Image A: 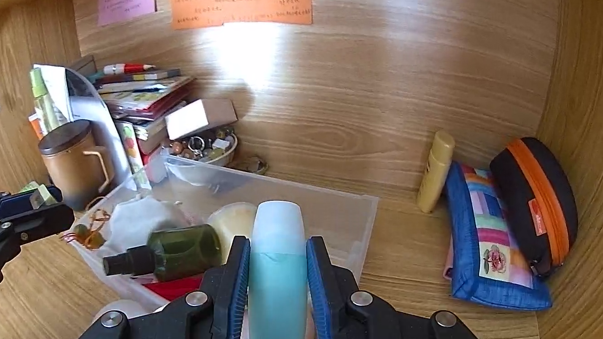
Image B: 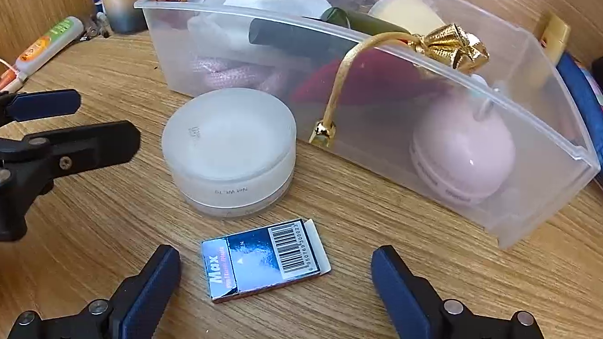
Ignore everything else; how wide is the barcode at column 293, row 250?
approx. 0.015 meters
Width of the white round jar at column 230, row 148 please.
approx. 0.061 meters
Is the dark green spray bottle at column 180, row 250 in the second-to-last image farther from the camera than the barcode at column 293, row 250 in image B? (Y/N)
Y
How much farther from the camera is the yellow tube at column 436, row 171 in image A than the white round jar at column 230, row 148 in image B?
0.167 meters
